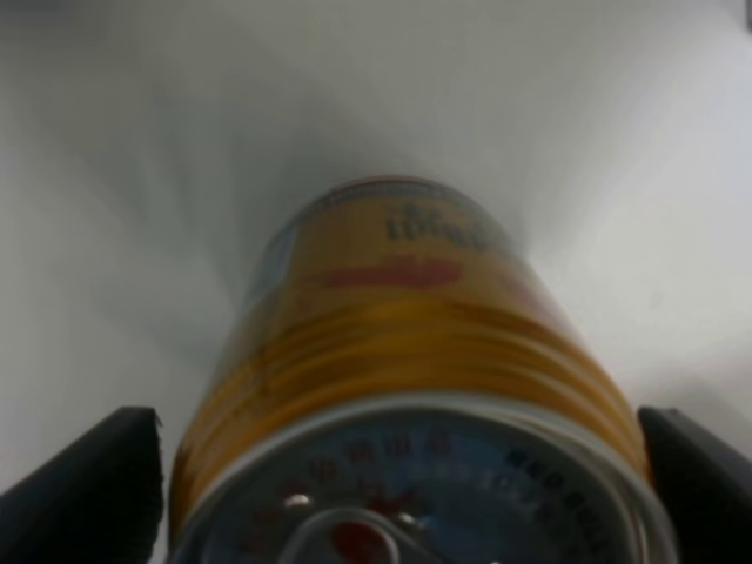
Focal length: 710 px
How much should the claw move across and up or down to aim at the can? 0.0 inches left and 1.5 inches up
